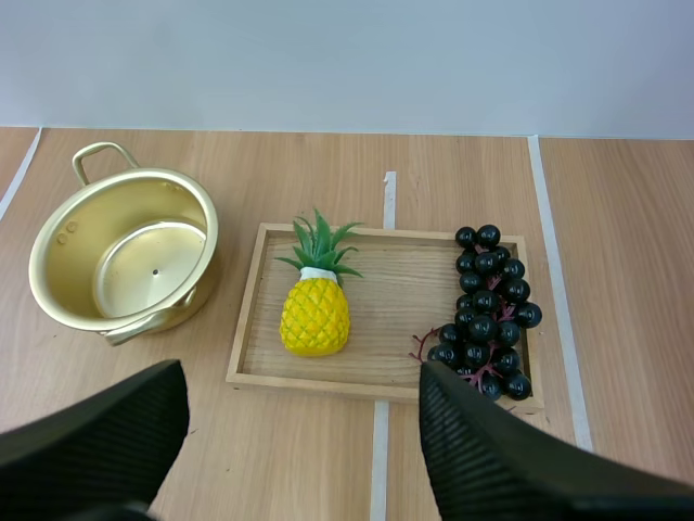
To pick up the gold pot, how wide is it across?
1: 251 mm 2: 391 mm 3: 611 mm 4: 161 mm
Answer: 4: 161 mm
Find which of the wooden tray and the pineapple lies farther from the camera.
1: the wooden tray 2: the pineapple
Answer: 1: the wooden tray
